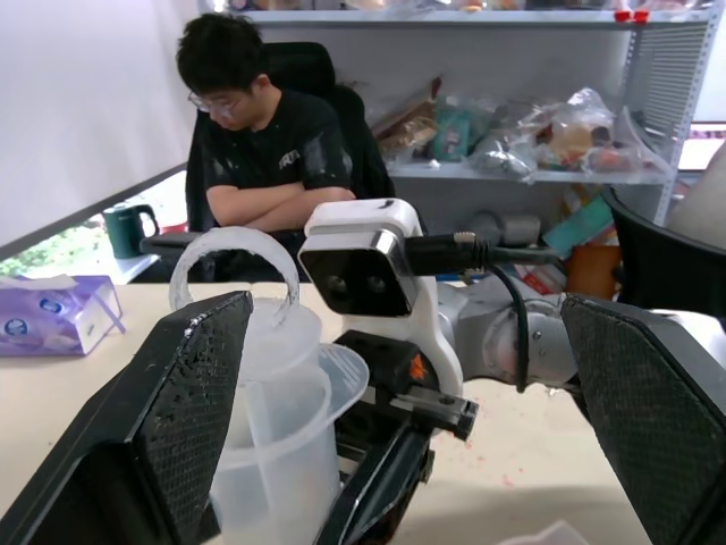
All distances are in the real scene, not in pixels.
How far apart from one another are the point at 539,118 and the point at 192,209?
110.8 centimetres

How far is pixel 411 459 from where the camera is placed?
0.166 meters

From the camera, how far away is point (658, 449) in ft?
0.228

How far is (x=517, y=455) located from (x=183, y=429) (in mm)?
356

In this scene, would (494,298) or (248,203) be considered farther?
(248,203)

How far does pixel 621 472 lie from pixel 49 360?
576mm

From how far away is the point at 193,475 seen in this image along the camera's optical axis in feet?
0.231

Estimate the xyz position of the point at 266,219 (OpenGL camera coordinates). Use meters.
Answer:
(-0.238, 0.133, -1.075)

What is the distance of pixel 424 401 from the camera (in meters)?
0.182

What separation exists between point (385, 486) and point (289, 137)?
1.001 m

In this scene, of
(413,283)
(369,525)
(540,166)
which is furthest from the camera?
(540,166)

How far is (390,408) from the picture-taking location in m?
0.178

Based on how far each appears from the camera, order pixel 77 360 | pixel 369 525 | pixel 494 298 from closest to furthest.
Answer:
pixel 369 525 → pixel 494 298 → pixel 77 360

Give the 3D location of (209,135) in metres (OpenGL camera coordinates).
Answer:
(-0.388, 0.348, -1.107)

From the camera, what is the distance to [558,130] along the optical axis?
142.1cm

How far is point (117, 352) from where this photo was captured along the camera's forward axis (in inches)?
19.92

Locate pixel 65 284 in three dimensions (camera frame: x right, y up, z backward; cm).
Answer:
(-31.8, -1.0, -46.7)

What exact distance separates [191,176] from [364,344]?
116.5 cm

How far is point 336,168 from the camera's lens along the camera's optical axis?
104.5 centimetres

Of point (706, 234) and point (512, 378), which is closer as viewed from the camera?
point (512, 378)

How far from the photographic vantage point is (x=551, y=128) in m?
1.439

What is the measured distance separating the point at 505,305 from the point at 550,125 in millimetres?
1401
